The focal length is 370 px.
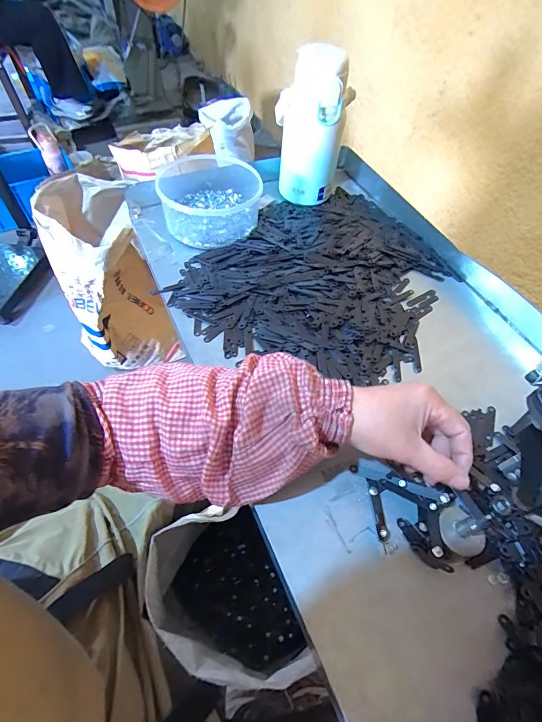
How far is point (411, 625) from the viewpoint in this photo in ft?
0.958

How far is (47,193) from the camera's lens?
100.8 cm

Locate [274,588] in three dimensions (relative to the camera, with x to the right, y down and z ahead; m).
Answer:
(0.005, 0.380, 0.619)

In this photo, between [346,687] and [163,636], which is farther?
[163,636]

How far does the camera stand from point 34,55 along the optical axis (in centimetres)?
192.1

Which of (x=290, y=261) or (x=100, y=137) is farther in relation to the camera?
(x=100, y=137)

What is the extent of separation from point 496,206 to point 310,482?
1.342 metres

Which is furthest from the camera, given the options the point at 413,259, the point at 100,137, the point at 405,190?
the point at 100,137

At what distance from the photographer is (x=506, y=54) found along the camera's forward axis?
101.6cm

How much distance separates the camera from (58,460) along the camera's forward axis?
27.2 centimetres

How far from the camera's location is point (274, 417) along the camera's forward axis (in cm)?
30.8

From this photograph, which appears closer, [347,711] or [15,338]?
[347,711]

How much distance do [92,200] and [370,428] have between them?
1.221 m

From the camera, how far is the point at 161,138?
4.484 ft

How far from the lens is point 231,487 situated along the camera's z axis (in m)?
0.316

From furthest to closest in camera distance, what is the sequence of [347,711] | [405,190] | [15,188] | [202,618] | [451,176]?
[15,188]
[405,190]
[451,176]
[202,618]
[347,711]

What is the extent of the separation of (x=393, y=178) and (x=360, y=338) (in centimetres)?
136.8

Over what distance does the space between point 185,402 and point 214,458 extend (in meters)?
0.055

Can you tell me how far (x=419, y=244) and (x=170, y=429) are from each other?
0.466 metres

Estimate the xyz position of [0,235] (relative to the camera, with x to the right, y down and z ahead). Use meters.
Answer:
(-1.259, -0.582, 1.720)

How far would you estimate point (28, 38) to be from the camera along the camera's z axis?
1912 mm

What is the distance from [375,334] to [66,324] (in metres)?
1.449

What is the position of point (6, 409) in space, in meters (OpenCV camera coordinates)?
(-0.186, 0.034, 0.261)
